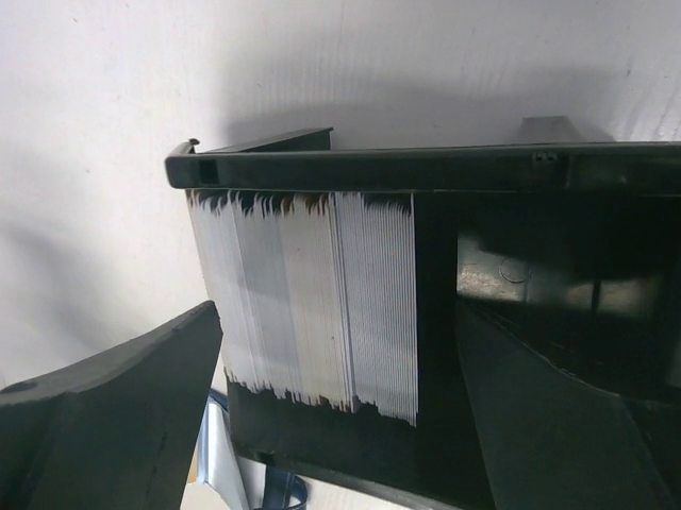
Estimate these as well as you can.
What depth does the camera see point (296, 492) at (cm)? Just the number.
30.0
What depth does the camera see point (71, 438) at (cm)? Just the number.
6.8
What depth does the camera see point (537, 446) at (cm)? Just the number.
8.8
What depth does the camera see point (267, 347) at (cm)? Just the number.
14.6
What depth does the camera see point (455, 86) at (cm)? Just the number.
16.0
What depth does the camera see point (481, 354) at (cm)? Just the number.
12.0
